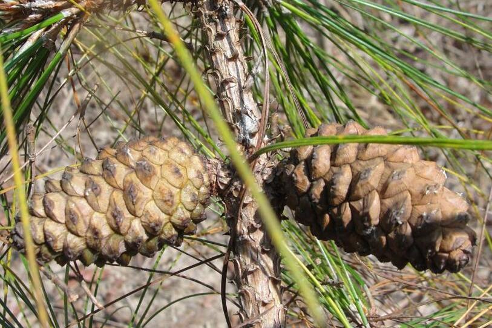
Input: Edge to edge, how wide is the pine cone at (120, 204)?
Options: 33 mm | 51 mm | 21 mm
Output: 51 mm
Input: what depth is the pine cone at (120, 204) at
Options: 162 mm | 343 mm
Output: 343 mm
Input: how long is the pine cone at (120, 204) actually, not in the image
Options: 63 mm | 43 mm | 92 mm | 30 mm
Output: 92 mm
